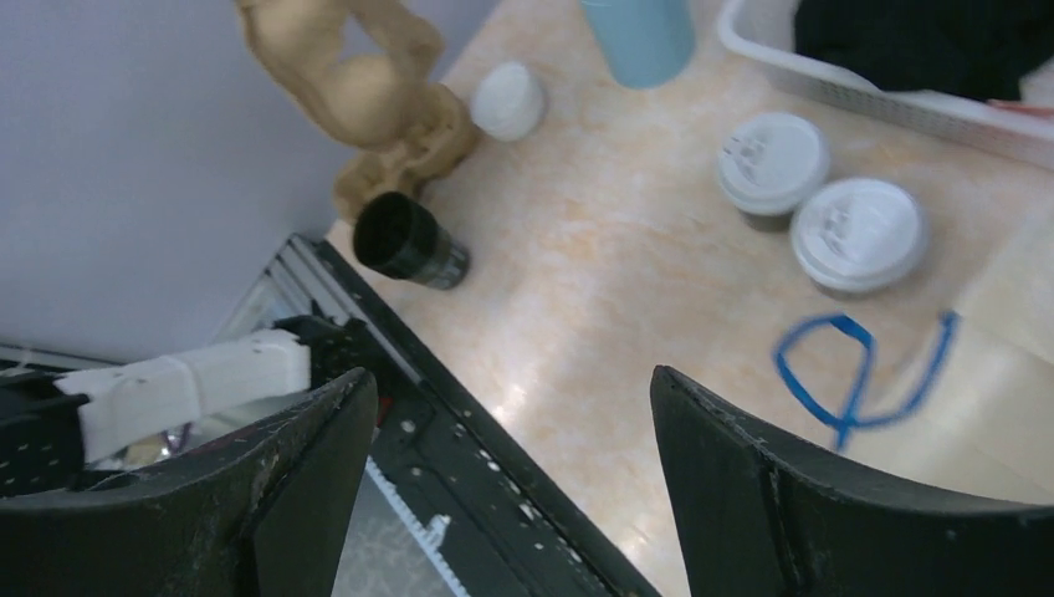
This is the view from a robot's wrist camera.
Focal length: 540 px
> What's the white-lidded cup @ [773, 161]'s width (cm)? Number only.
8.4
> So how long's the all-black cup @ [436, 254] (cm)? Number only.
13.9
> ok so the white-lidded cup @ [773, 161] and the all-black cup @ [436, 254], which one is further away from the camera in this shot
all-black cup
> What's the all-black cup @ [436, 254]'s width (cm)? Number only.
8.1
